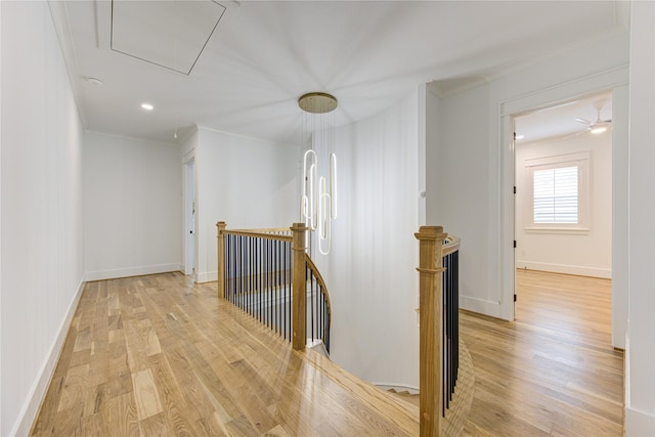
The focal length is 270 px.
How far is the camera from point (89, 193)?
473 cm

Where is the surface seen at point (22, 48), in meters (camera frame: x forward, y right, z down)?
(1.42, -1.62, -0.90)

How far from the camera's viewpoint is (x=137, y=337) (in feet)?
8.34

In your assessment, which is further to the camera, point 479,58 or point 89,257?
point 89,257

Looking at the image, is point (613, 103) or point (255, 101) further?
point (255, 101)

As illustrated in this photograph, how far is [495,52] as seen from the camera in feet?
8.67

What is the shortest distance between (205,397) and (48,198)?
1.86 metres

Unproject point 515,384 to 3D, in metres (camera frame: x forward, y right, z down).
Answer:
(1.94, 1.36, 1.20)

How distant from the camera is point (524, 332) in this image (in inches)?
109

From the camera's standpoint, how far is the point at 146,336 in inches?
101

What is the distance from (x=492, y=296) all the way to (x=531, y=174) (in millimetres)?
4336

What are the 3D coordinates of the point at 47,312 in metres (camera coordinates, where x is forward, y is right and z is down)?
(1.96, -2.05, 0.69)

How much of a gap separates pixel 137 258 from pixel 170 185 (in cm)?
154

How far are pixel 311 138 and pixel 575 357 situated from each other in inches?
191

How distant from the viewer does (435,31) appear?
230 cm

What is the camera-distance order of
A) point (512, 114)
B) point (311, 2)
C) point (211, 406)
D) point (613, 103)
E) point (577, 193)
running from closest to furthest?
1. point (211, 406)
2. point (311, 2)
3. point (613, 103)
4. point (512, 114)
5. point (577, 193)

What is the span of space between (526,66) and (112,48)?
13.6 ft

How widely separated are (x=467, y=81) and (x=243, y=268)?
3.66 m

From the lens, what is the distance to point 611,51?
2.45 m

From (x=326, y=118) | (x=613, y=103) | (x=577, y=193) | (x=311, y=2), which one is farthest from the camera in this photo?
(x=577, y=193)

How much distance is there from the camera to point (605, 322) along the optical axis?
9.61ft

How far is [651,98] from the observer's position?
49.3 inches

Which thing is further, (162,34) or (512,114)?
(512,114)
